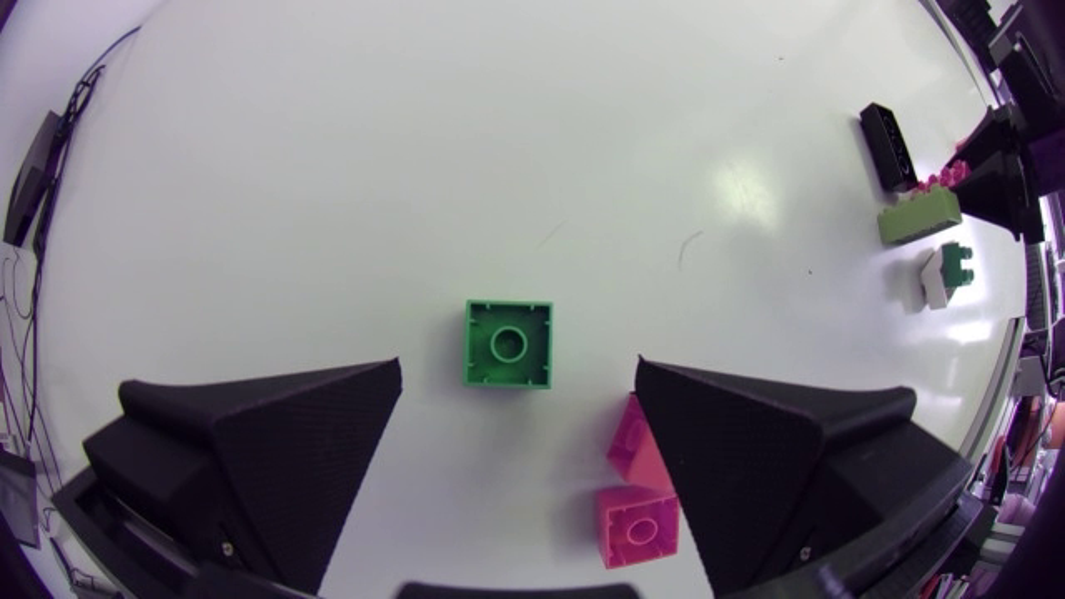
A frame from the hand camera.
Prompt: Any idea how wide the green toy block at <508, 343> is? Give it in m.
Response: Approximately 0.031 m.

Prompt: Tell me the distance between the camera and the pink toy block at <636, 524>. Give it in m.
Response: Approximately 0.123 m.

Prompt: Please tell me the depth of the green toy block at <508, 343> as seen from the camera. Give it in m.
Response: Around 0.138 m.

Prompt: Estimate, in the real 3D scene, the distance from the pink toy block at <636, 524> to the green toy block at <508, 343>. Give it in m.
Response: Roughly 0.094 m in a straight line.

